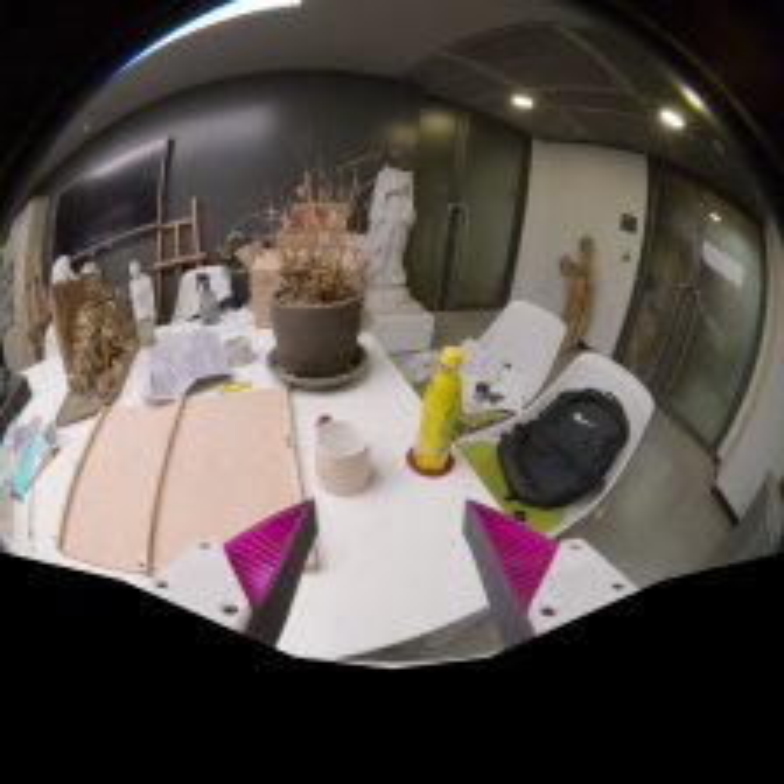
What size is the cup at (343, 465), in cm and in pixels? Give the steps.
True span ≈ 12.1 cm
Edge pixels: (343, 421), (343, 495)
Span in the image = 495 - 421 = 74 px
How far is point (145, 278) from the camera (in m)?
1.793
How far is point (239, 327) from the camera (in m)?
1.018
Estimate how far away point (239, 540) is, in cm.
10.4
